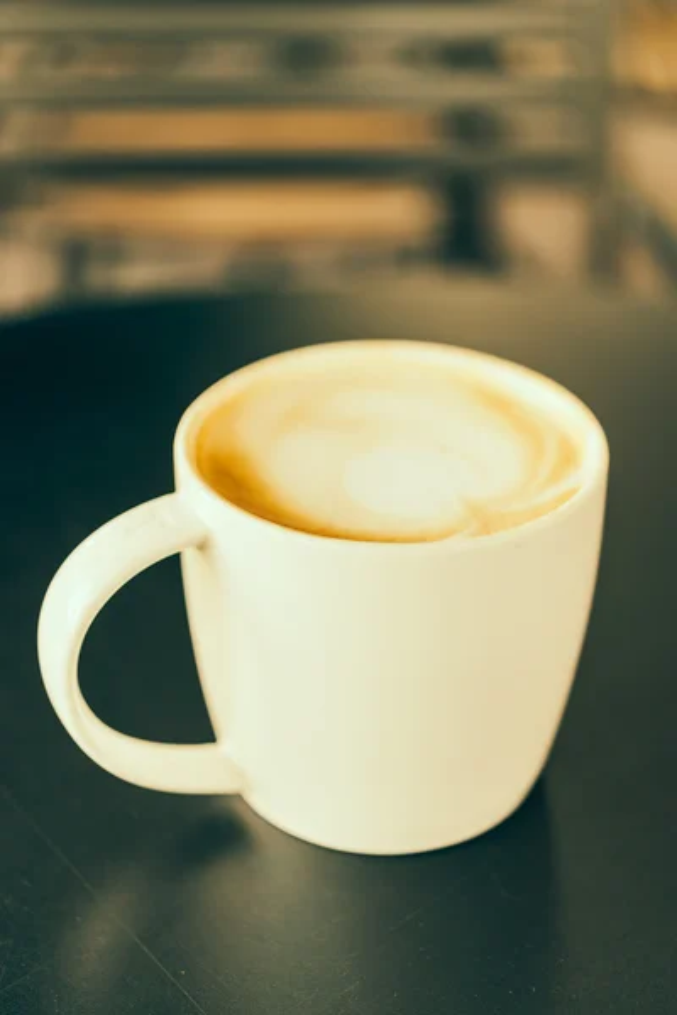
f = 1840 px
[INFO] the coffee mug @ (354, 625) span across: 10.1cm
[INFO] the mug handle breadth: 4.0cm
